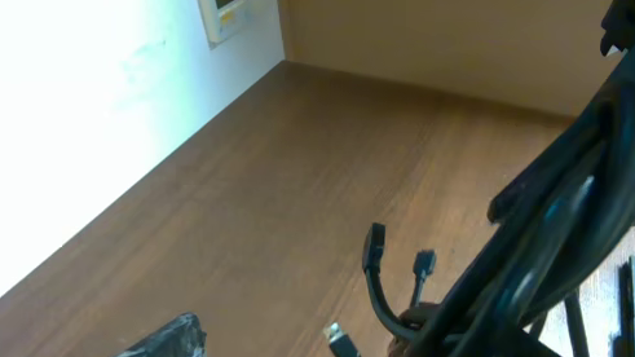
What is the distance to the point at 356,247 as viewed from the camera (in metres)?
0.595

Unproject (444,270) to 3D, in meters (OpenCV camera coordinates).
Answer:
(0.171, 0.124, 0.550)

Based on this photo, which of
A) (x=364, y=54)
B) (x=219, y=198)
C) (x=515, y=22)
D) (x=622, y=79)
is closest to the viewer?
(x=622, y=79)

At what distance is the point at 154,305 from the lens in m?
0.550

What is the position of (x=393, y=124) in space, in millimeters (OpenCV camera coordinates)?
(150, -105, 818)

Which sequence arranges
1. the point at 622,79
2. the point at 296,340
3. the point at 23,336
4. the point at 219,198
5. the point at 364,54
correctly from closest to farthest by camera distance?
the point at 622,79
the point at 296,340
the point at 23,336
the point at 219,198
the point at 364,54

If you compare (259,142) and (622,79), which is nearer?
(622,79)

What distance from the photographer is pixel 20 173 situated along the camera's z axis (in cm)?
56.5

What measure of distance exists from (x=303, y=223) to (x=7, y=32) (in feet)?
1.400

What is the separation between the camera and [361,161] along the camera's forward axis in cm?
73.8

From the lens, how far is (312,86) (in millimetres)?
949

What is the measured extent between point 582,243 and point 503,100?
851mm

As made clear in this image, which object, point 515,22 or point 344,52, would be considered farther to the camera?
point 344,52

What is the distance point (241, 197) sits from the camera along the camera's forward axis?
69.2 cm

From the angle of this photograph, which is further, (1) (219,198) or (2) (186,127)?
(2) (186,127)

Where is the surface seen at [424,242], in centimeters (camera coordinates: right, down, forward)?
(15.4, 9.2, 59.0)

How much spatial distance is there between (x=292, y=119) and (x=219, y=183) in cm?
21.5

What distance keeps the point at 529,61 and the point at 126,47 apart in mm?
704

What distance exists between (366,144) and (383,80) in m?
0.241

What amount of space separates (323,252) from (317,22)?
58.0 centimetres

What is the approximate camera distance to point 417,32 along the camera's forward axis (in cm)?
85.6

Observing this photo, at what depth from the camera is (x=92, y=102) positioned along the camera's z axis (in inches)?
24.76

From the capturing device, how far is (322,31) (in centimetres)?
96.1
